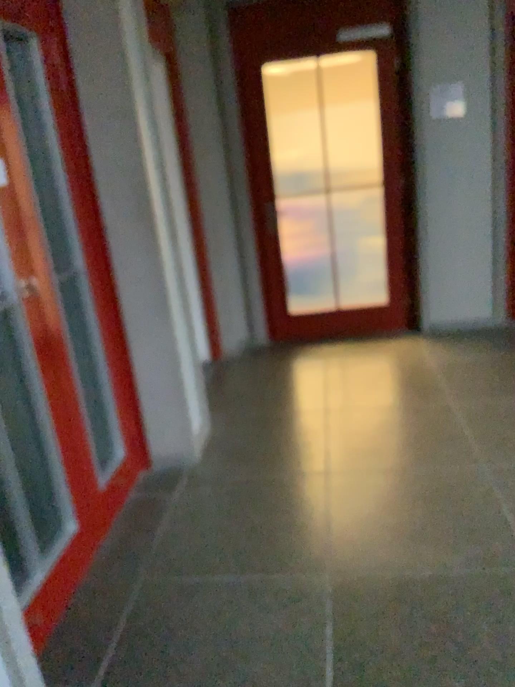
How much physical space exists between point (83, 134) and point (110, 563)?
173 centimetres

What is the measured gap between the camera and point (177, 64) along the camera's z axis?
3.81 meters

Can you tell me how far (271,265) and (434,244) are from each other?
1210mm

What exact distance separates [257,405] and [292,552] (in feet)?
4.54

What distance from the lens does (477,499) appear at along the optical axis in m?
2.35

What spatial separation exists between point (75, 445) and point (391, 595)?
1224mm

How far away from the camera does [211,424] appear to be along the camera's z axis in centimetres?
331

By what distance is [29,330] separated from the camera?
197 centimetres

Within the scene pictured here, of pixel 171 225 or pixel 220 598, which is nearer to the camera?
pixel 220 598

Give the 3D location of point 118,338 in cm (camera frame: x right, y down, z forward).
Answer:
(-64, 1, 270)

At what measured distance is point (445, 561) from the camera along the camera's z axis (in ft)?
6.70

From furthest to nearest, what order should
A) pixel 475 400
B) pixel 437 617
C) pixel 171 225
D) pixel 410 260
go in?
pixel 410 260, pixel 475 400, pixel 171 225, pixel 437 617

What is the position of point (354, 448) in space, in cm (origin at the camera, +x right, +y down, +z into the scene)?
(48, 55, 288)

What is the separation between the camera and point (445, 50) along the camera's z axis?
12.7 ft

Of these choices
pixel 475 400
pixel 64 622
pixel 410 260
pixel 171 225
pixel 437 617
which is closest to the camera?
pixel 437 617

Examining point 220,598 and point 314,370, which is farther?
point 314,370

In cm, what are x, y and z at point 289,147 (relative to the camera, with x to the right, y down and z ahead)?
(24, -136, 424)

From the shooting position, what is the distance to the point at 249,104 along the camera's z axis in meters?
4.14

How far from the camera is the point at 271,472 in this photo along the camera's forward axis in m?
2.75

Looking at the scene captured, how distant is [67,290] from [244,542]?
3.90 feet

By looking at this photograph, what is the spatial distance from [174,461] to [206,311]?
5.30ft

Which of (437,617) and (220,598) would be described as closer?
(437,617)

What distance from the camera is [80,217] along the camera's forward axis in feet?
8.00
